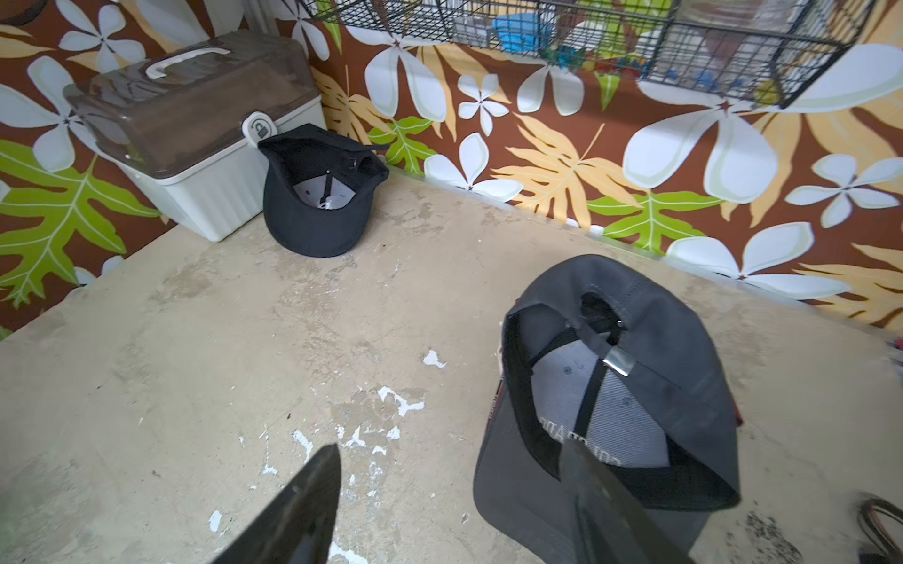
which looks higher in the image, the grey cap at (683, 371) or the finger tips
The grey cap at (683, 371).
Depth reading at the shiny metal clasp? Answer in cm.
28.5cm.
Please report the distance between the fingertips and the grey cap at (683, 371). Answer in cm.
25.0cm.
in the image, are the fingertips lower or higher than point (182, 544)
Higher.
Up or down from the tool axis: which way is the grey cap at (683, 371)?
Down.
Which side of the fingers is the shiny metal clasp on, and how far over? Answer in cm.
Right by 14.9cm.
